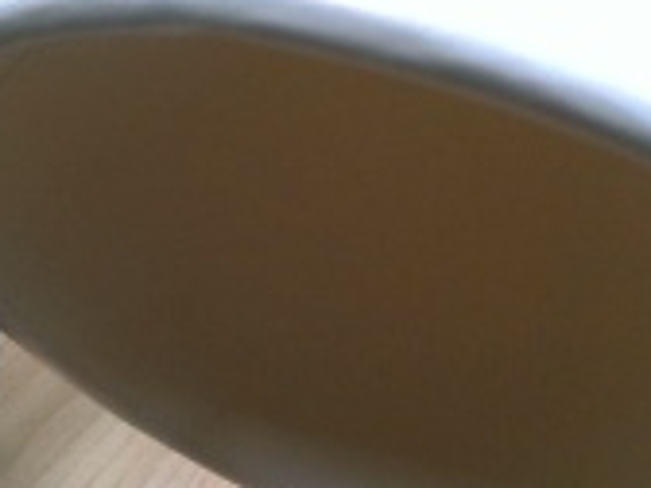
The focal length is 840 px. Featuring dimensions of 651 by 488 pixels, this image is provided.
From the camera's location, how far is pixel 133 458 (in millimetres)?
280

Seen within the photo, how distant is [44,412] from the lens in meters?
0.292

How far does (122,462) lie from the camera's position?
0.914ft

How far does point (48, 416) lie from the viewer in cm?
29.1

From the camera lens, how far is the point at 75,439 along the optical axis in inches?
11.19
